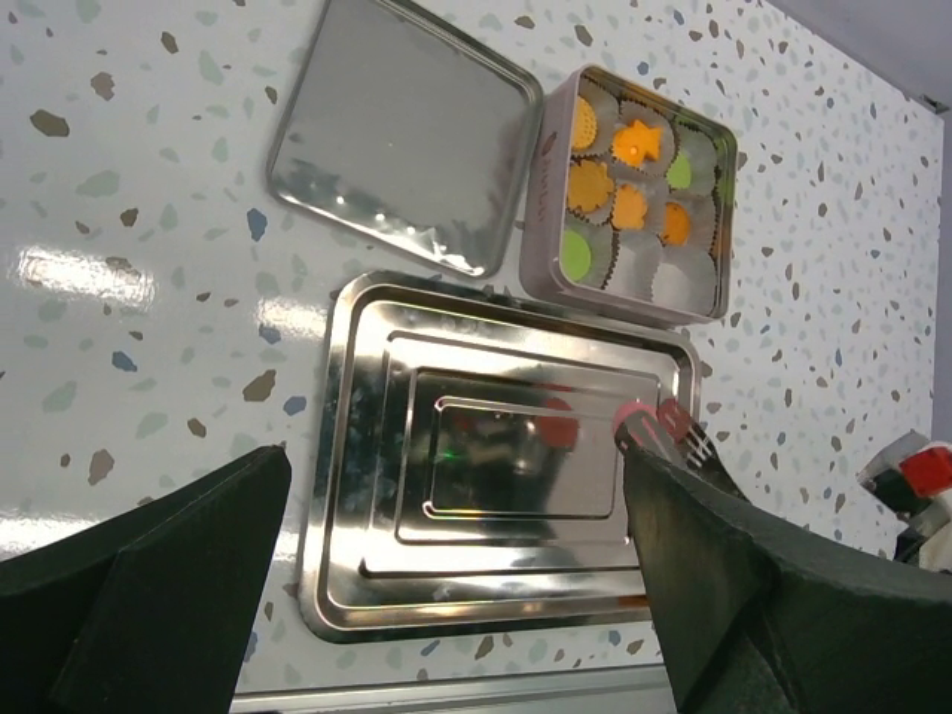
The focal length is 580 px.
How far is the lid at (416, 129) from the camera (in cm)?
44.0
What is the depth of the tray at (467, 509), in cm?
44.8
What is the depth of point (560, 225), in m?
0.434
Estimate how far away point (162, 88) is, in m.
0.363
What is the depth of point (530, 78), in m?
0.485
